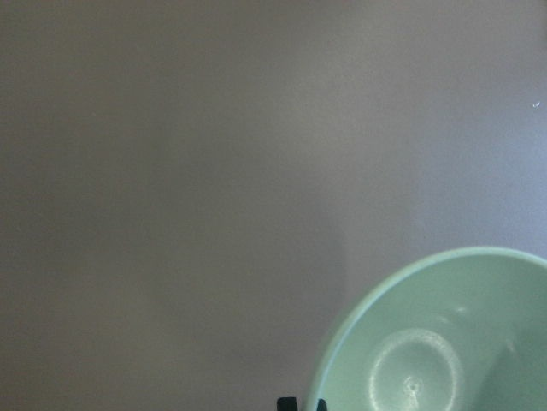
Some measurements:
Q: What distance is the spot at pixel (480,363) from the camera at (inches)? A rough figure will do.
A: 8 inches
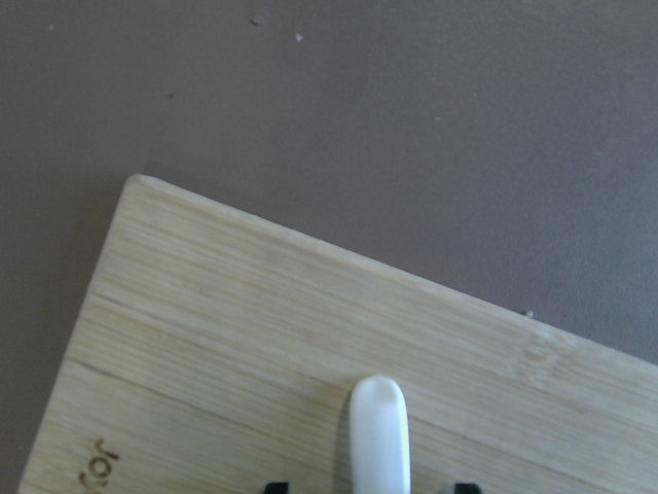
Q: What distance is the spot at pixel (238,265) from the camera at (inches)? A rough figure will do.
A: 6 inches
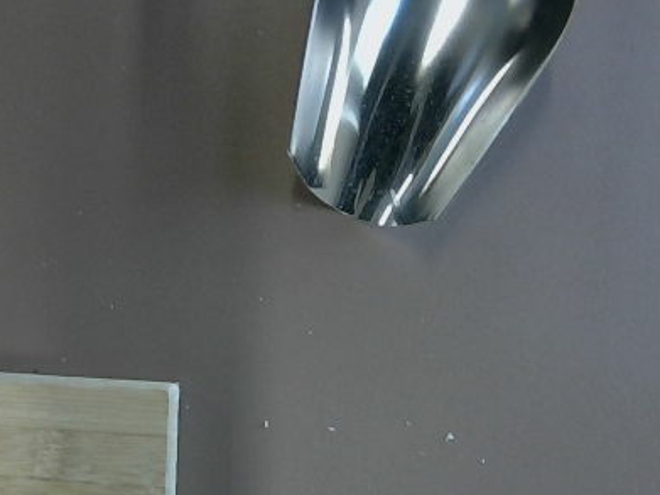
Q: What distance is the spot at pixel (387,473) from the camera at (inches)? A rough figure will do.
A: 14 inches
